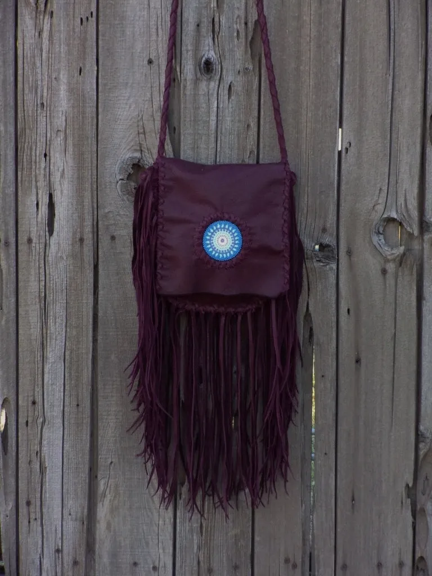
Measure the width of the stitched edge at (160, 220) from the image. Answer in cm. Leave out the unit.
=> 1.2
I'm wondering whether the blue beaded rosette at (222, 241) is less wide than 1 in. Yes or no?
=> No
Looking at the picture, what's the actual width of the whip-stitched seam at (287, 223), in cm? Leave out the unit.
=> 1.3
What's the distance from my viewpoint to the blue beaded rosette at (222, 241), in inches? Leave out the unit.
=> 55.6
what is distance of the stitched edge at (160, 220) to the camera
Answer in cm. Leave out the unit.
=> 143.6
